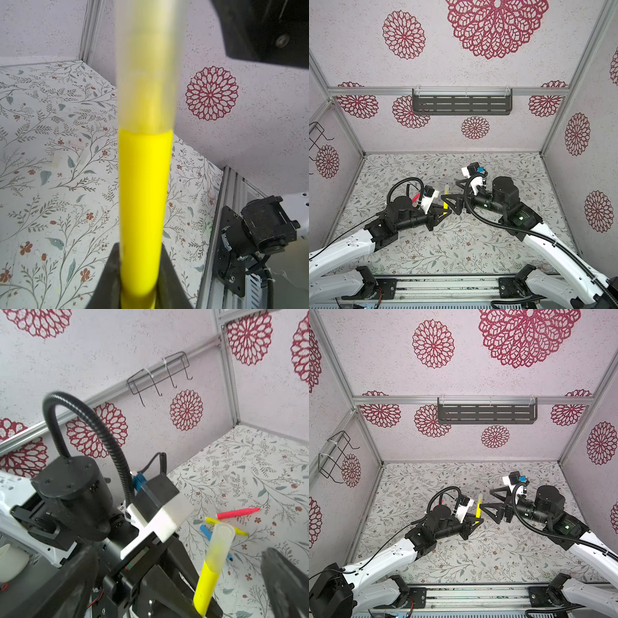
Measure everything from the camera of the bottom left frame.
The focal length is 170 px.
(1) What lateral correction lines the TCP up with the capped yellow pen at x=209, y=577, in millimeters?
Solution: right: 25 millimeters
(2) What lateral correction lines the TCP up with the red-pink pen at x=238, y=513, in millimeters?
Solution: right: 168 millimeters
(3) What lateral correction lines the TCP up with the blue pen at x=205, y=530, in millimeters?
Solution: right: 74 millimeters
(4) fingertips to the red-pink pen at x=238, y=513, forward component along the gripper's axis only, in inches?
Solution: 12.1 inches
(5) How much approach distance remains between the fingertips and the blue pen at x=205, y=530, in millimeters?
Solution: 282 millimeters
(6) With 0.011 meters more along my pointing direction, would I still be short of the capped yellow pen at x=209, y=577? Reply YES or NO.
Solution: YES
